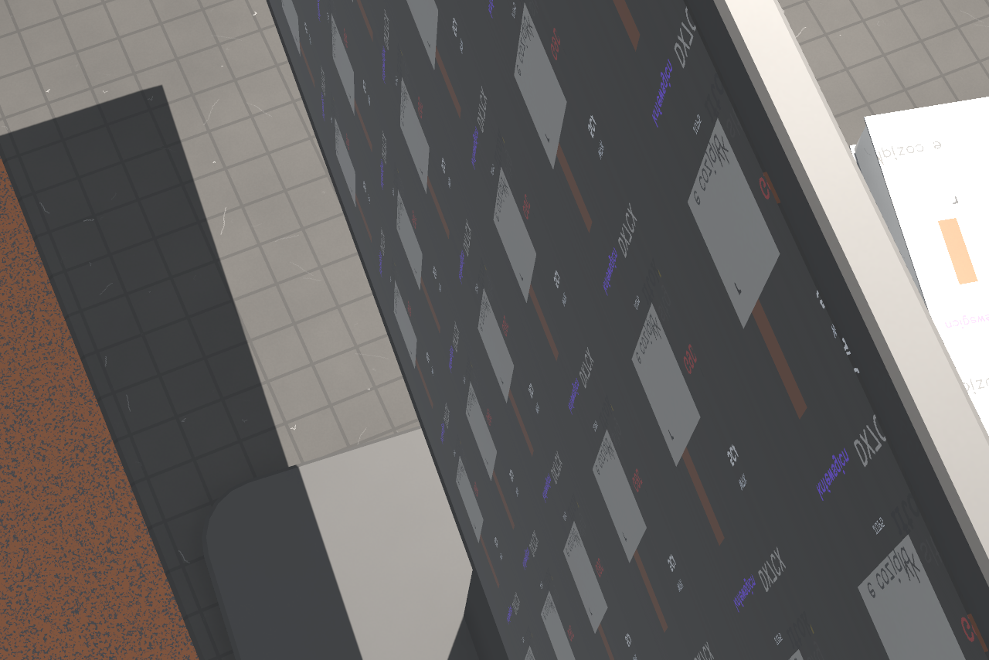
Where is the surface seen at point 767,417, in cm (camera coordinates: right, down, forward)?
(3.9, 1.3, 25.9)

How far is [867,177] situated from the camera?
0.818 m

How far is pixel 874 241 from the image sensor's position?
0.219 metres

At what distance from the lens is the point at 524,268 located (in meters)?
0.383

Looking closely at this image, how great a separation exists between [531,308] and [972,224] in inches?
17.67

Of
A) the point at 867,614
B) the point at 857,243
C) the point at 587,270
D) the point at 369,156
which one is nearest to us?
the point at 857,243

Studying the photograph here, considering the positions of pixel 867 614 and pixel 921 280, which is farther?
pixel 921 280

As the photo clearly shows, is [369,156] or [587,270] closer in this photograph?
[587,270]

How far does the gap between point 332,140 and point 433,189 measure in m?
0.157

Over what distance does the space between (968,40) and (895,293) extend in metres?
0.678

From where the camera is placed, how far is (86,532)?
1.467 m

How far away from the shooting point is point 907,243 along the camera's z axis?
782 mm

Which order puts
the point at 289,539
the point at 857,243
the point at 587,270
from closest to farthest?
the point at 857,243
the point at 587,270
the point at 289,539

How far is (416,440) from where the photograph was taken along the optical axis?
0.750 metres

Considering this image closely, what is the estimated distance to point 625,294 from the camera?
0.312 meters

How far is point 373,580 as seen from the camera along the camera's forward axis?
0.726 m

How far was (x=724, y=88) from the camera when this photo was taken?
0.776 ft

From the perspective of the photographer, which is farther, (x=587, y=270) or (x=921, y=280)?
(x=921, y=280)

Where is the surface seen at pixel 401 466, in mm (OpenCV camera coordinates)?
(-38, 56, 746)

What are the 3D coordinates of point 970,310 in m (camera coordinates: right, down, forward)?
(0.203, -0.008, 0.771)

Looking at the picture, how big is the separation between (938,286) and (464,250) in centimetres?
38.8

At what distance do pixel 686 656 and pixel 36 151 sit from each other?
21.04 inches

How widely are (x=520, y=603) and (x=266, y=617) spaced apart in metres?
0.226
